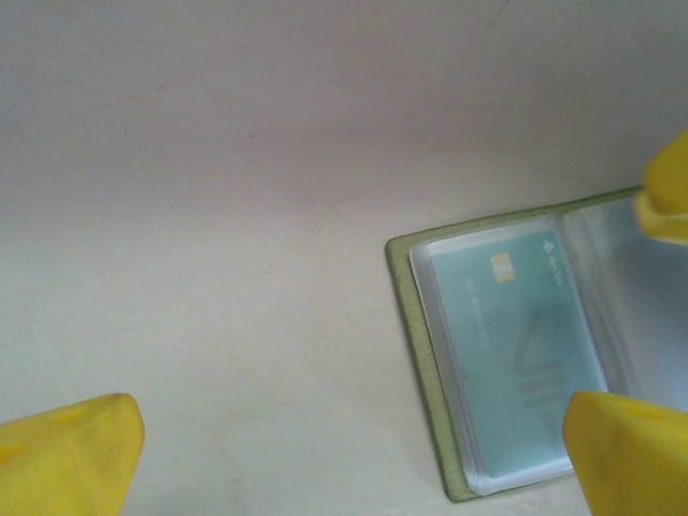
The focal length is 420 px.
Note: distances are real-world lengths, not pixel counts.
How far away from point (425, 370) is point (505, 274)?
51 millimetres

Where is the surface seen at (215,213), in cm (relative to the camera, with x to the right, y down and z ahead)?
(-5.2, -1.8, 17.0)

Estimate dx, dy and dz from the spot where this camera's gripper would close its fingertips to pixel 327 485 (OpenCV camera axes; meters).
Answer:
(-0.008, 0.051, 0.065)

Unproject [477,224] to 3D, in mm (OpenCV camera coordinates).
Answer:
(58, -14, 183)

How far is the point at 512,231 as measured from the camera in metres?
0.179

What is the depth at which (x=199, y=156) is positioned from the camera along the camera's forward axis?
0.173m

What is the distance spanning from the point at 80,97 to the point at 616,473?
21.1 cm

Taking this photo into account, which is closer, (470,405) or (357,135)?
(470,405)

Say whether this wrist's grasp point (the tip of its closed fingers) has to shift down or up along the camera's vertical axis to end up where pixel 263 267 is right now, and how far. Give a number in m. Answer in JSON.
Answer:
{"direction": "up", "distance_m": 0.031}

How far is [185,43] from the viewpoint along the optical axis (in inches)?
7.09

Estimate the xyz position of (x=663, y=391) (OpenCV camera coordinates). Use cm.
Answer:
(13.6, 5.7, 17.8)

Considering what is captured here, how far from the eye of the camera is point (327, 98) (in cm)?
18.4

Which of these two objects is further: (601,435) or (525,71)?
(525,71)

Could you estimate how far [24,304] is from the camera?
0.508 feet

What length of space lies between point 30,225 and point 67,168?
1.01 inches

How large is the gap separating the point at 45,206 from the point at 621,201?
245 millimetres

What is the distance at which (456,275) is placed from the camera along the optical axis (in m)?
0.170

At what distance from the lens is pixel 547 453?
0.529 ft

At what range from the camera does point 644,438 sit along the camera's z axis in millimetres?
69

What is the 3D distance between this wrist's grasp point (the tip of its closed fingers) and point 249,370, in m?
0.078

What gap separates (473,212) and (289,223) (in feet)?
0.262

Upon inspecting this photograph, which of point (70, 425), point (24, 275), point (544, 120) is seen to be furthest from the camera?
point (544, 120)

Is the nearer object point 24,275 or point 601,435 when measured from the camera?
point 601,435

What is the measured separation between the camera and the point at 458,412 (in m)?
0.162

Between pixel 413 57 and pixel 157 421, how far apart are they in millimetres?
186

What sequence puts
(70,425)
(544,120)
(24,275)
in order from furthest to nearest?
1. (544,120)
2. (24,275)
3. (70,425)

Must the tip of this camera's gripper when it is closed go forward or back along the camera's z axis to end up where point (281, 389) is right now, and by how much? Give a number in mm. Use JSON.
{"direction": "forward", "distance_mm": 68}
